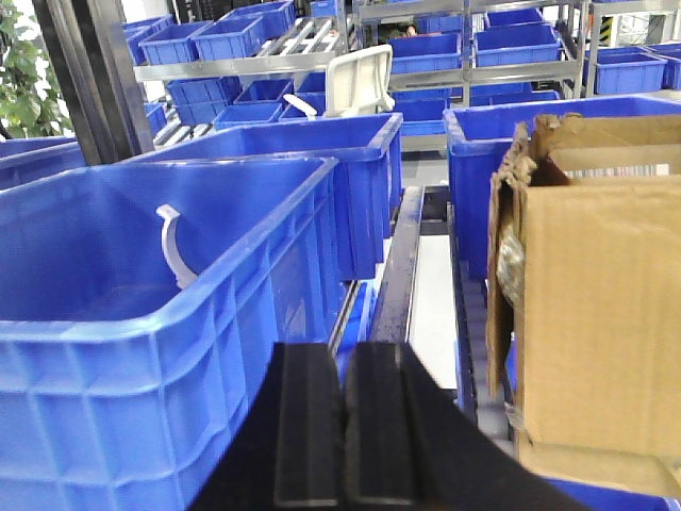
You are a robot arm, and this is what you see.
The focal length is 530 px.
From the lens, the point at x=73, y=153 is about 95.0 cm away.
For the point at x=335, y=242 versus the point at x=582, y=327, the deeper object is the point at x=335, y=242.
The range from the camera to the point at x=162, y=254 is 65.9 cm.
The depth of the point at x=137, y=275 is 67.3 cm.
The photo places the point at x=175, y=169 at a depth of 62.1 cm.
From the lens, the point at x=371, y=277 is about 67.1 cm away.
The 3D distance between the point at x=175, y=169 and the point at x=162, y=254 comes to 11.2 cm.
